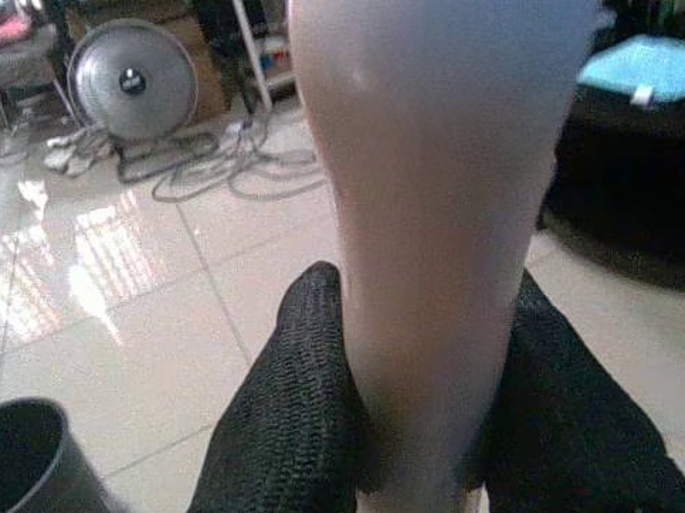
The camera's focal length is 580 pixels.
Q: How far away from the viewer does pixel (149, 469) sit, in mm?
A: ~1061 mm.
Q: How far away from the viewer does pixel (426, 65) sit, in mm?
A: ~70 mm.
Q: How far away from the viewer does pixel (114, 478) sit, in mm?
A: ~1064 mm.
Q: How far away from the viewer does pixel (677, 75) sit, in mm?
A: ~972 mm.
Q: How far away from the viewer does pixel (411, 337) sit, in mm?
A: ~60 mm.
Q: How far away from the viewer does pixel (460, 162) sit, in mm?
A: ~77 mm.
